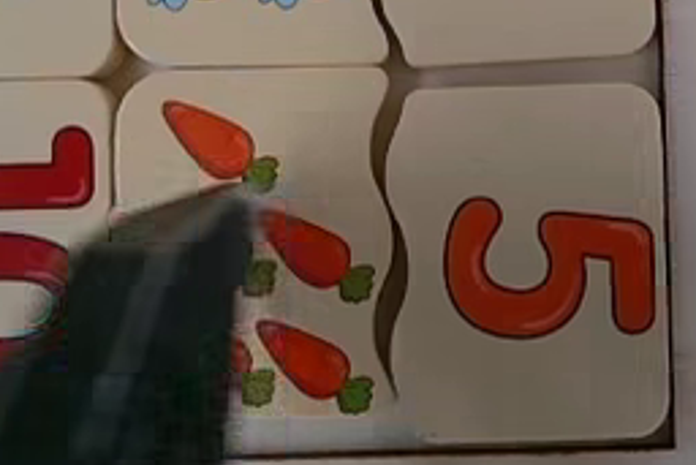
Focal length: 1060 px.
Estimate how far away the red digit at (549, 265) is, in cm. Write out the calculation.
True size ≈ 1.2 cm
Edges: (549, 216), (549, 333)
Apparent size = 333 - 216 = 117 px
Depth = focal length * true size / apparent size = 1060 * 1.2 / 117 = 10.9 cm
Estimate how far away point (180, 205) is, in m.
0.105
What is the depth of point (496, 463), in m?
0.112
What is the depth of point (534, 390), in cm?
11.1
